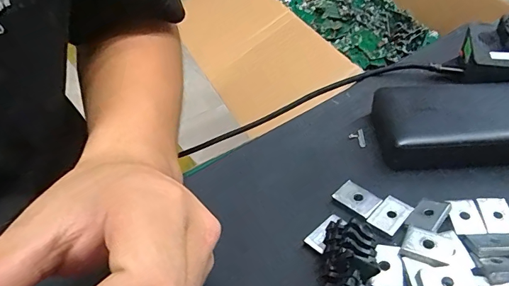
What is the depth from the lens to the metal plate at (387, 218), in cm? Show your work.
Edges: (400, 200), (378, 229)
True size across the view: about 2.3 cm
Apparent size = sqrt((400 - 378)^2 + (229 - 200)^2) = 36 px
Focal length: about 400 px
Depth = focal length * true size / apparent size = 400 * 2.3 / 36 = 25.6 cm
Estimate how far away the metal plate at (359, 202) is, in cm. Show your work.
Edges: (339, 187), (375, 209)
True size across the view: about 2.8 cm
Apparent size = sqrt((375 - 339)^2 + (209 - 187)^2) = 42 px
Depth = focal length * true size / apparent size = 400 * 2.8 / 42 = 26.7 cm
